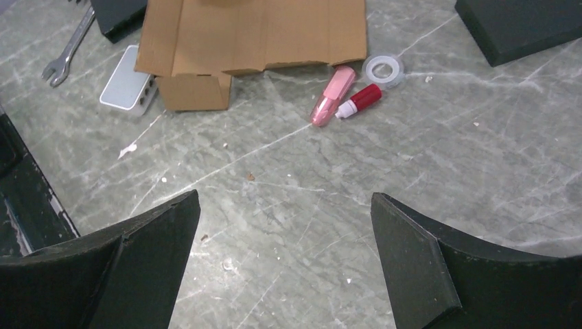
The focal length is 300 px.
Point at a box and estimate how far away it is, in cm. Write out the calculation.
Position in the image: (213, 40)
Edges: (138, 55), (366, 55)
Apparent size = 366 - 138 = 228 px
Actual size ≈ 31.5 cm
Distance from the camera = focal length * actual size / apparent size = 300 * 31.5 / 228 = 41.4 cm
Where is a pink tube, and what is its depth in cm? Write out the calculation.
Position in the image: (344, 75)
Edges: (315, 125), (349, 67)
Apparent size = sqrt((349 - 315)^2 + (125 - 67)^2) = 67 px
Actual size ≈ 8.6 cm
Distance from the camera = focal length * actual size / apparent size = 300 * 8.6 / 67 = 38.5 cm
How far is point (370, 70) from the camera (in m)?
0.372
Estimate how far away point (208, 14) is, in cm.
45.9
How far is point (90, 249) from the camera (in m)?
0.077
